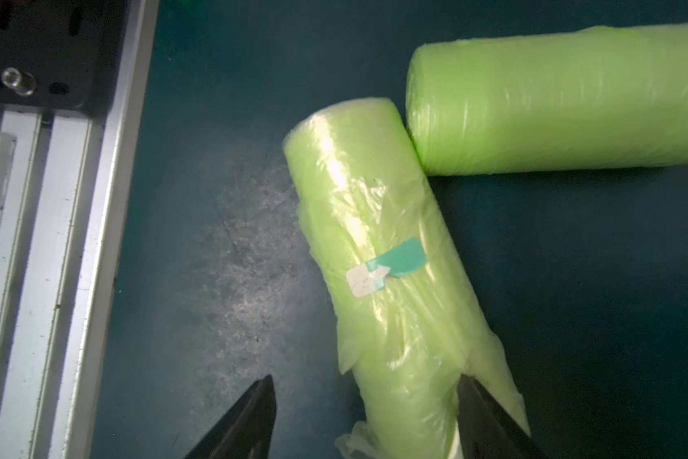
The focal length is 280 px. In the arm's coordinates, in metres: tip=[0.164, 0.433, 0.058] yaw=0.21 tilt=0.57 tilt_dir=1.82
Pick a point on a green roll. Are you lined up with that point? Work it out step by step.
Green roll: at (367, 191)
Spot straight below the gripper: (371, 397)
Gap right in the picture ~ -0.001 m
Gap up in the picture ~ 0.069 m
Picture right, in the arm's axes = (cos(yaw), sin(yaw)) = (cos(0.21), sin(0.21)) = (0.978, 0.208)
Picture up, in the arm's axes = (-sin(yaw), cos(yaw)) = (-0.208, 0.978)
Move = gap right * picture right + gap up * picture up = -0.001 * (0.978, 0.208) + 0.069 * (-0.208, 0.978) = (-0.015, 0.067) m
New position = tip + move = (0.164, 0.433) + (-0.015, 0.067) = (0.149, 0.500) m
Distance to move = sqrt((-0.015)**2 + 0.067**2) = 0.069 m
Lined up (within 0.02 m)? 0.069 >= 0.02, so no
